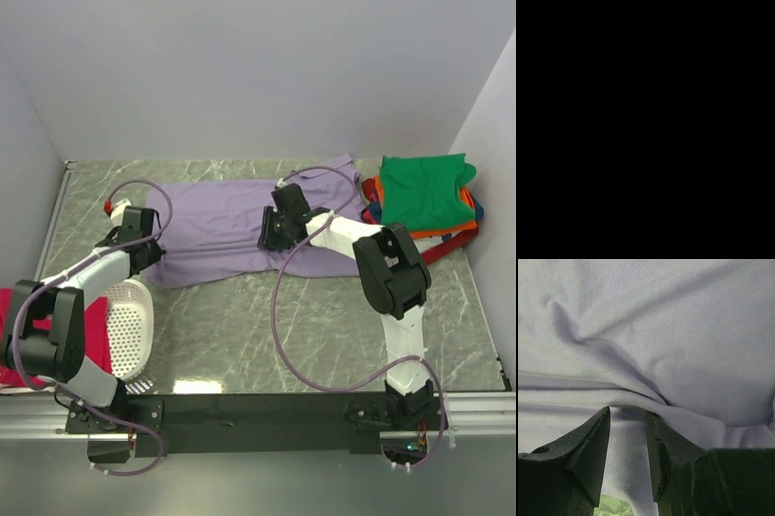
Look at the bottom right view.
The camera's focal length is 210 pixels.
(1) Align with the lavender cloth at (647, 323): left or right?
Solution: My answer: right.
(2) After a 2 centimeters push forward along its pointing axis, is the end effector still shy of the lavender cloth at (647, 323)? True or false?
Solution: true
